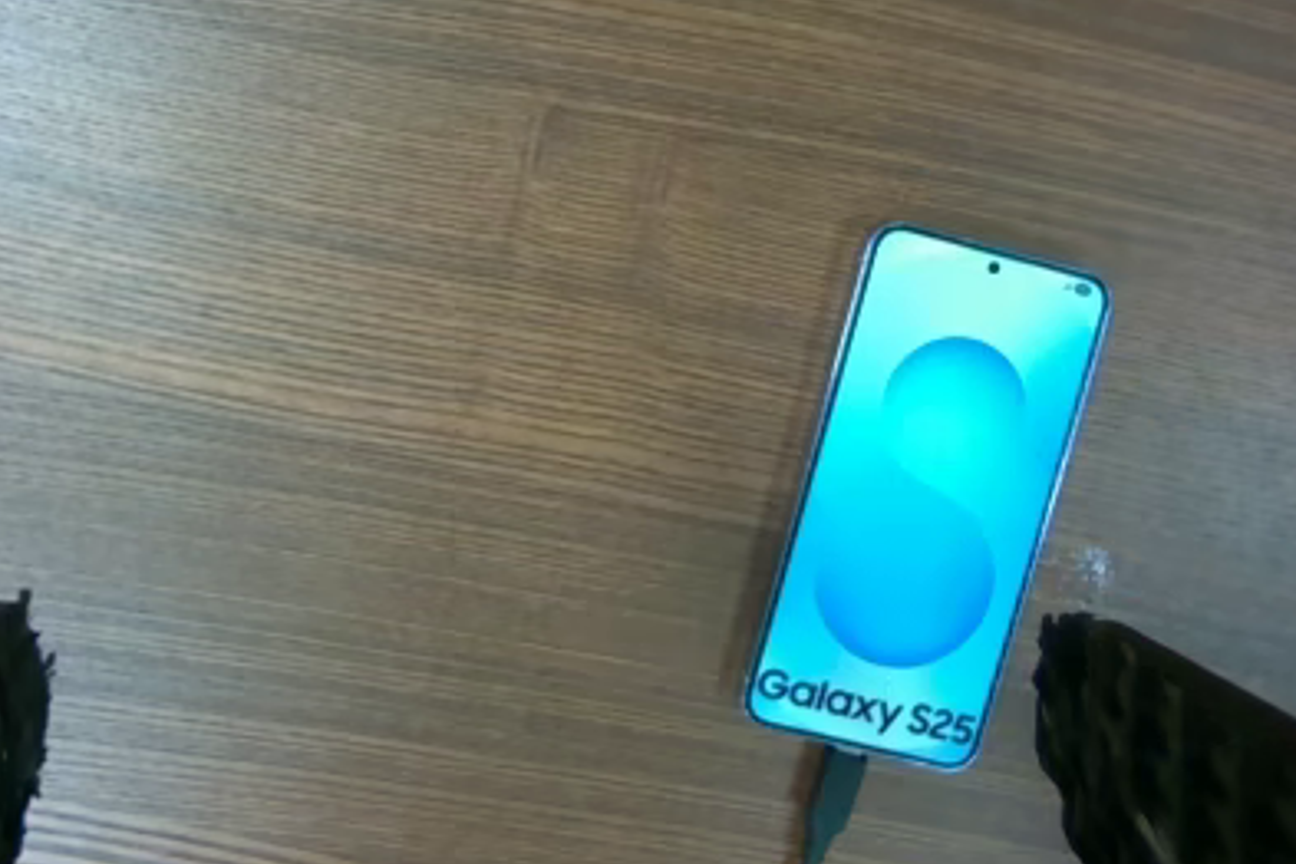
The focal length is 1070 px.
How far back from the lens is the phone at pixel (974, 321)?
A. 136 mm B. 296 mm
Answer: B
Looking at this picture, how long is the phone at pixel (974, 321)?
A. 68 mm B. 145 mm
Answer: B
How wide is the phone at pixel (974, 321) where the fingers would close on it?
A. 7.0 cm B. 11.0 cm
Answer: A
